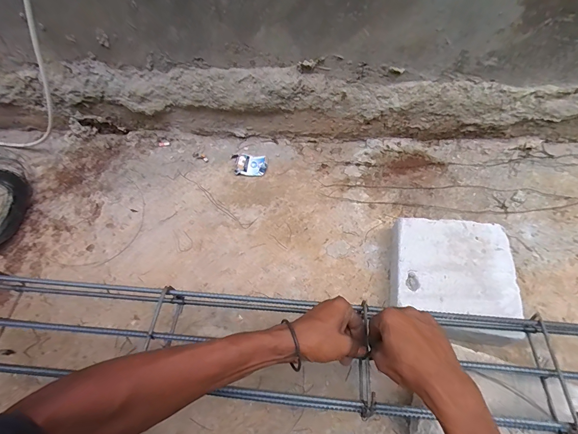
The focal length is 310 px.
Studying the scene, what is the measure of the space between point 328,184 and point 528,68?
1.587 ft

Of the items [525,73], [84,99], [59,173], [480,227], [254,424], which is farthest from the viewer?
[59,173]

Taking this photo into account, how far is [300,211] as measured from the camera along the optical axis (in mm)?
747

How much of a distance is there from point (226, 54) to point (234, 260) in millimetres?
453

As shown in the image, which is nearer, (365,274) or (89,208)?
(365,274)

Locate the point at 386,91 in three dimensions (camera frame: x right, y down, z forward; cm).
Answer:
(22.5, -28.7, 71.6)

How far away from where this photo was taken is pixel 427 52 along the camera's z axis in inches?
25.42

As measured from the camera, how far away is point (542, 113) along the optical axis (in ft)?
2.35

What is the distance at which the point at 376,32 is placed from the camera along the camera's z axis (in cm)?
61.6

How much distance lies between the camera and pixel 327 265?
2.193 ft

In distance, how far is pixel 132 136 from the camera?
900 mm

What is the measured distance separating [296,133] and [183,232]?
0.39 meters

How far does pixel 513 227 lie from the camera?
67.8cm

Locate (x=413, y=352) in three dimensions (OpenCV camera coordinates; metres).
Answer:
(0.126, 0.136, 0.316)

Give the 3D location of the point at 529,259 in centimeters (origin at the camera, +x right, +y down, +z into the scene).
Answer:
(49.4, 8.7, 64.1)

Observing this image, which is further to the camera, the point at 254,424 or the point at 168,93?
the point at 168,93

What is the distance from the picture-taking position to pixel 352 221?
71.8 centimetres

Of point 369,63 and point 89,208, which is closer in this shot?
point 369,63

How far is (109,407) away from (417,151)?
79.3 centimetres

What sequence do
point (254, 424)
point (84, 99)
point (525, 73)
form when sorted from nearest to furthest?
point (254, 424)
point (525, 73)
point (84, 99)

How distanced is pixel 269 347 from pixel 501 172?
726mm

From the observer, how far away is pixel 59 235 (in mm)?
763

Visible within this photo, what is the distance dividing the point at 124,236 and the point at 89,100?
1.202 ft
